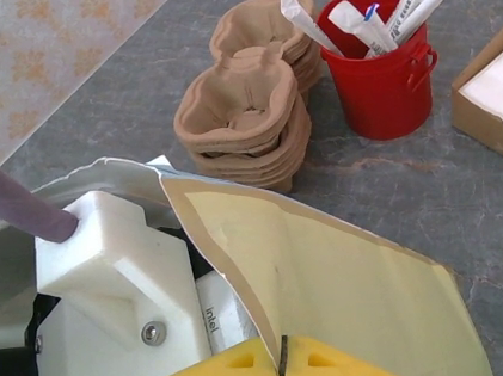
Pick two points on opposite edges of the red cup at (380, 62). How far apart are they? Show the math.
Actual size: about 8.6 cm
Edge pixels: (334, 80), (427, 44)
Apparent size = sqrt((427 - 334)^2 + (80 - 44)^2) = 100 px
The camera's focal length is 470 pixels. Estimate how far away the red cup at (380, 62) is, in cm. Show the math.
Distance from the camera = focal length * actual size / apparent size = 470 * 8.6 / 100 = 40.4 cm
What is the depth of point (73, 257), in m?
0.10
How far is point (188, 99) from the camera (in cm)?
43.1
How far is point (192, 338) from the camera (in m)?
0.10
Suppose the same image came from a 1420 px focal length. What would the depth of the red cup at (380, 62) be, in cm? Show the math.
Distance from the camera = focal length * actual size / apparent size = 1420 * 8.6 / 100 = 122.1 cm
